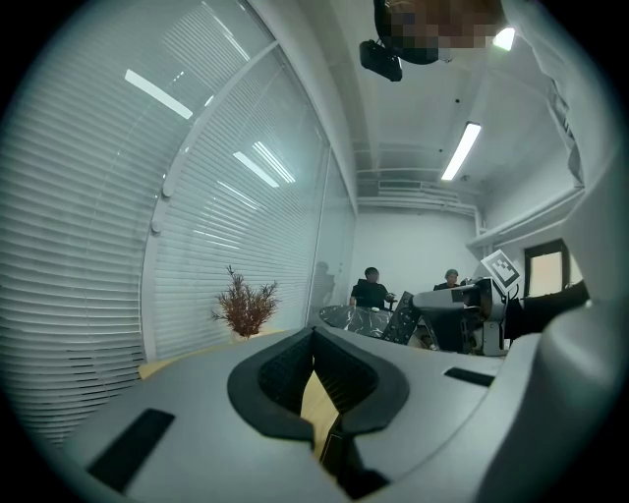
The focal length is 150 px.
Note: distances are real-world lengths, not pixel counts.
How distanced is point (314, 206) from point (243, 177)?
0.74 metres

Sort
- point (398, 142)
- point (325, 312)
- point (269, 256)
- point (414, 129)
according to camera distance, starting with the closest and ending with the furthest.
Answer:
point (269, 256)
point (325, 312)
point (414, 129)
point (398, 142)

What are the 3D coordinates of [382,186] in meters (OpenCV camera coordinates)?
(1.506, -1.451, 2.949)

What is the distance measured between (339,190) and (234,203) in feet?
5.52

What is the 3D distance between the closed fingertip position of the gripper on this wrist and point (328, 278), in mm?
1657

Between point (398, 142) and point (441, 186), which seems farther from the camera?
point (441, 186)

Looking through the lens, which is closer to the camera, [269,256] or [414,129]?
[269,256]

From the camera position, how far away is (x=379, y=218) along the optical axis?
341.0cm

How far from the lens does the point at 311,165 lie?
111.2 cm

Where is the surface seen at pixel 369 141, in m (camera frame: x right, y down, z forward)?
(1.005, -2.029, 2.277)

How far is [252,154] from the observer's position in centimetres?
57.0

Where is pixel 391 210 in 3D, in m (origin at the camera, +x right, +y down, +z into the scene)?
(1.906, -1.017, 3.358)

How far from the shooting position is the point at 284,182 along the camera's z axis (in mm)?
817

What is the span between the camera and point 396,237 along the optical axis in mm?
3190

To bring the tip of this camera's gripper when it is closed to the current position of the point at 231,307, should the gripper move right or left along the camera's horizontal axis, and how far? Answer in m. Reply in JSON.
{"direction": "left", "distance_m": 0.258}

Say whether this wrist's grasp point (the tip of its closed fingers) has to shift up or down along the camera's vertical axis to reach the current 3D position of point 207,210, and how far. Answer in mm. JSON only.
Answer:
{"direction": "up", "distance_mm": 193}

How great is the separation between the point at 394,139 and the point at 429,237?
224.8 centimetres

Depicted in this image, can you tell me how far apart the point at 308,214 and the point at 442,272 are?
338.7cm

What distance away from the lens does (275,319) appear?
2.730 feet

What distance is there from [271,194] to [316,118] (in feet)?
3.52

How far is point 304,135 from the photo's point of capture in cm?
95.8

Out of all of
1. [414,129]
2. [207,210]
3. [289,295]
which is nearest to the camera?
[207,210]

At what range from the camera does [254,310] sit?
43.9 cm

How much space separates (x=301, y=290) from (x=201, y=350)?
30.74 inches

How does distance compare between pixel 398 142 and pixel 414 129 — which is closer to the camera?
pixel 414 129

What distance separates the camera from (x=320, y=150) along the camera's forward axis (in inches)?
50.11

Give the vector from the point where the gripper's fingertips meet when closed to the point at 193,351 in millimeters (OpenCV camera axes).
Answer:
(-423, 288, 254)
